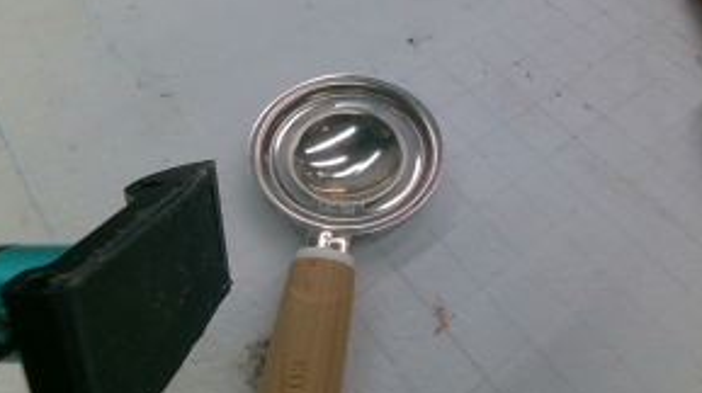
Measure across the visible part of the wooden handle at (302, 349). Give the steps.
Actual size ≈ 2.1 cm
Edge pixels: (270, 344), (342, 356)
Size in the image = √((342 − 270)² + (356 − 344)²) = 73 px
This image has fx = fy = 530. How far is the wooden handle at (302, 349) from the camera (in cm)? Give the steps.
Depth = focal length × actual size / size in the image = 530 × 2.1 / 73 = 15.2 cm
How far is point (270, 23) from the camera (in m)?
0.26
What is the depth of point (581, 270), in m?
0.19
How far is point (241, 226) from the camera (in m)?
0.20
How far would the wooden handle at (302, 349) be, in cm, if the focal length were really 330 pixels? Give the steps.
Depth = focal length × actual size / size in the image = 330 × 2.1 / 73 = 9.5 cm
